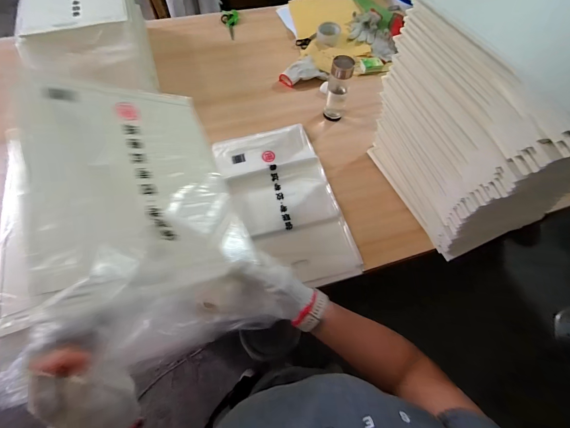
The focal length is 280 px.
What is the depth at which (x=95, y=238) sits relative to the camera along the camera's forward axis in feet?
1.065

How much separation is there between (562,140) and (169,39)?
1.176m

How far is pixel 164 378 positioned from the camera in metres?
1.210

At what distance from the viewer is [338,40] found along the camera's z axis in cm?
104.3

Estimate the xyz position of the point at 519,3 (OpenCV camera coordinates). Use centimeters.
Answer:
(46.0, -41.3, 52.6)

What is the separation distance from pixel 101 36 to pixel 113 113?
0.478 m

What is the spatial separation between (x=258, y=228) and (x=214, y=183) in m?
0.231

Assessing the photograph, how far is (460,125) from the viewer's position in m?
0.481

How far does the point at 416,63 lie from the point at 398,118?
5.49 inches

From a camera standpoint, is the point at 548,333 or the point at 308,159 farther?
the point at 548,333

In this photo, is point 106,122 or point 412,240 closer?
point 106,122

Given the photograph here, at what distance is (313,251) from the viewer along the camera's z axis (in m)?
0.681

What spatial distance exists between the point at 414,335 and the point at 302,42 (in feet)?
3.812

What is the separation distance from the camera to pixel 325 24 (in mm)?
1018

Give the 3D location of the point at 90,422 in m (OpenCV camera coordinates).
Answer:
(-0.172, 0.184, 0.255)

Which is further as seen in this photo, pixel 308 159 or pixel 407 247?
pixel 308 159

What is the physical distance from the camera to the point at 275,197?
2.474 feet

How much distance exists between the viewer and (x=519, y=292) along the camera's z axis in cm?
129.4

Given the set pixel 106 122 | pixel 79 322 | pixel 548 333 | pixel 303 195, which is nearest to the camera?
pixel 79 322

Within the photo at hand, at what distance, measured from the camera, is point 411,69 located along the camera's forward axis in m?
0.560

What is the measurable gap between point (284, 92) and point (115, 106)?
0.618 m

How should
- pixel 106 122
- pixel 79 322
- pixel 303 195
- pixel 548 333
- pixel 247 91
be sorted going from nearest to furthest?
pixel 79 322, pixel 106 122, pixel 303 195, pixel 247 91, pixel 548 333

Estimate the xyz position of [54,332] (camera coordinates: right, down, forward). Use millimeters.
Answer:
(-200, 103, 249)
